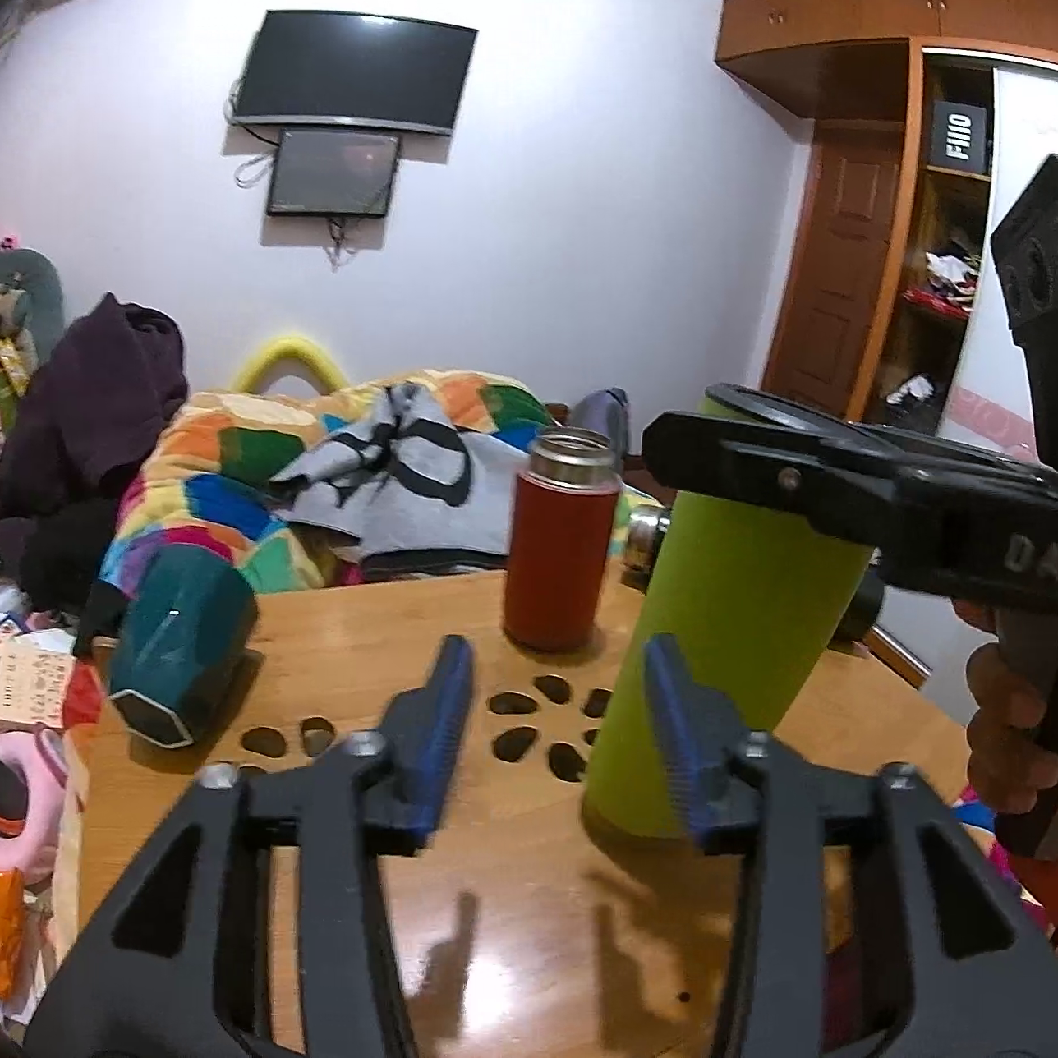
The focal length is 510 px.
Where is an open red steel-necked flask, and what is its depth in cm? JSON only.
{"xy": [562, 550], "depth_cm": 27.6}
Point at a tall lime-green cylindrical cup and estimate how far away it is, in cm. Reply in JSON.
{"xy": [726, 646], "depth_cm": 12.8}
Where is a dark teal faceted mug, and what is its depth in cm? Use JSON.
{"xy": [184, 640], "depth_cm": 17.8}
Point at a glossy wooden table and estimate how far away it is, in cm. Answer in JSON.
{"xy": [528, 918], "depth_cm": 14.9}
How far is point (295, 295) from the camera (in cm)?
137.2
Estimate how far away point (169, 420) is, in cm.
66.6
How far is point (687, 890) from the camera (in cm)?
16.6
